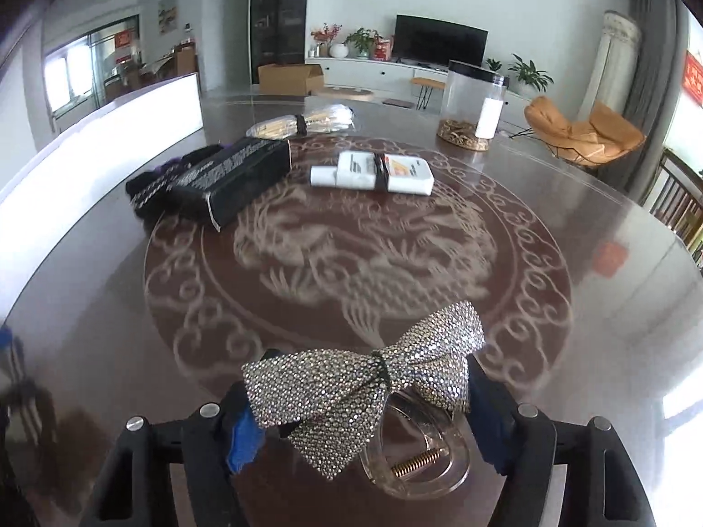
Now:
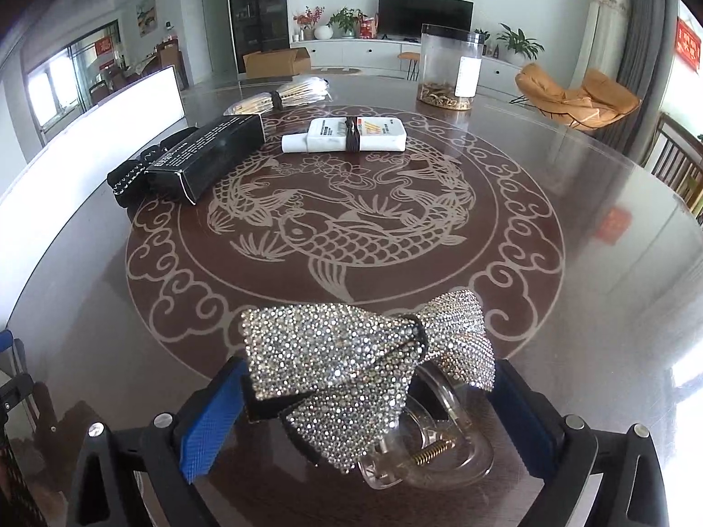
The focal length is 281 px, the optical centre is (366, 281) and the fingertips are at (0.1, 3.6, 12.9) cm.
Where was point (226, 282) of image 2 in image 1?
[257, 319]
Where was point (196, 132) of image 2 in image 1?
[221, 151]
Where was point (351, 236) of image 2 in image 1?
[383, 283]
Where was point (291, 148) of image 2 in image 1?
[320, 182]
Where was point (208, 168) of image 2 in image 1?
[235, 193]
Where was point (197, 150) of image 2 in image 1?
[225, 173]
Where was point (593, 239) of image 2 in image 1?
[591, 275]
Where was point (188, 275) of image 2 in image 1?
[215, 306]
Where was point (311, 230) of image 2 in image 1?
[344, 273]
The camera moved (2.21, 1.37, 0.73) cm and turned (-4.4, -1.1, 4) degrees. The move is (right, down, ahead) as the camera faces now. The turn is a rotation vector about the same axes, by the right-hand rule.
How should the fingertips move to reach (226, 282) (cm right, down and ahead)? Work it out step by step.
Match in image 1: (257, 319)
Lens distortion: too large to triangulate
Depth: about 14.4 cm
Right of the camera: about -7.9 cm
Down from the camera: about 0.1 cm
From the fingertips = (right, down, depth) - fingertips = (-7.9, 0.1, 14.4) - (0.1, 3.6, 12.9) = (-8.0, -3.5, 1.5) cm
Would closing now pinch that exact spot? no
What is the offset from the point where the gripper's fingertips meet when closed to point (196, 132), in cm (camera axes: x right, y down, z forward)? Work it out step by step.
Match in image 1: (221, 151)
Lens distortion: too large to triangulate
Depth: about 20.3 cm
Right of the camera: about -16.2 cm
Down from the camera: about -14.2 cm
From the fingertips = (right, down, depth) - fingertips = (-16.2, -14.2, 20.3) - (0.1, 3.6, 12.9) = (-16.3, -17.8, 7.4) cm
Would closing now pinch that exact spot? no
